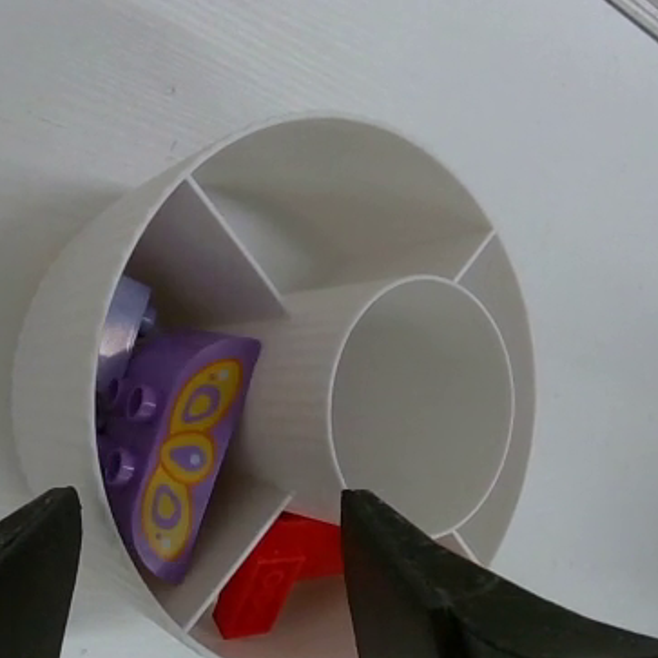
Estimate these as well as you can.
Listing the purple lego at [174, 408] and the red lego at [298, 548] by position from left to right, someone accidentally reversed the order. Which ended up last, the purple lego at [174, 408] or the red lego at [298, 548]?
The purple lego

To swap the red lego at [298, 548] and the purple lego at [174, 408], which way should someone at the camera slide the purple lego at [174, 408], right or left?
Right

